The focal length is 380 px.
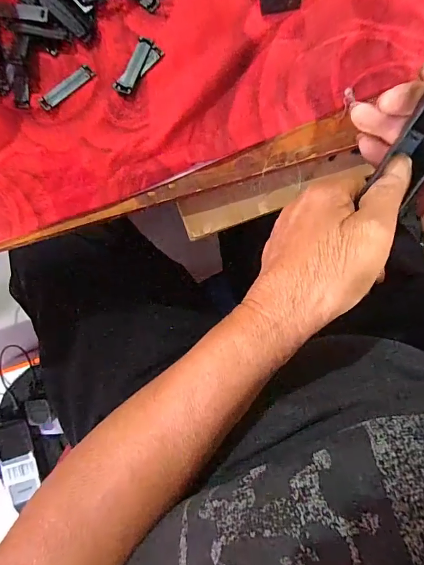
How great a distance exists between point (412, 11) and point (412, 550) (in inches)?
13.98

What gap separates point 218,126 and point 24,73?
148 mm

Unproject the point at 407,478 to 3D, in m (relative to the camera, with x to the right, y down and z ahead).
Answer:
(0.088, 0.088, 0.172)

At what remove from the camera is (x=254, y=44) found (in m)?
0.29

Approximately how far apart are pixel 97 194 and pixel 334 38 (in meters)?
0.22

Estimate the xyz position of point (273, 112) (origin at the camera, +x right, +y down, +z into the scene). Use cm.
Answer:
(4.8, -13.1, 29.5)

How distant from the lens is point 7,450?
600 mm

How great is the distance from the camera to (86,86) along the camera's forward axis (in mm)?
287

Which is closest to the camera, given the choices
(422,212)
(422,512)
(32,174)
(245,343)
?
(422,512)

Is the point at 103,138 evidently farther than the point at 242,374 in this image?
Yes

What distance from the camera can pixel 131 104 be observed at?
0.29m

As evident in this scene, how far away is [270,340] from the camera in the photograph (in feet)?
0.65

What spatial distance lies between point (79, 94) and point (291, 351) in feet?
0.80

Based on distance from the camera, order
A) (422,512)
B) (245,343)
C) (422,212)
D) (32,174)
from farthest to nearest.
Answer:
(32,174) > (422,212) > (245,343) > (422,512)

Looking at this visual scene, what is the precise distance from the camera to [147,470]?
0.655ft

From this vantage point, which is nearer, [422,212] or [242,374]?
[242,374]

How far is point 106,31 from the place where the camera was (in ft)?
0.94

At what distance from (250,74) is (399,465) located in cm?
27.8

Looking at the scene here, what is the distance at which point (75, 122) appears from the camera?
287 mm

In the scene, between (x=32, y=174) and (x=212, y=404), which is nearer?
(x=212, y=404)

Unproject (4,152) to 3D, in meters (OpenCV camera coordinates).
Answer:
(-0.153, -0.096, 0.282)

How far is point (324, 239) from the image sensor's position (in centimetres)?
20.4

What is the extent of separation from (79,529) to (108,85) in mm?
289
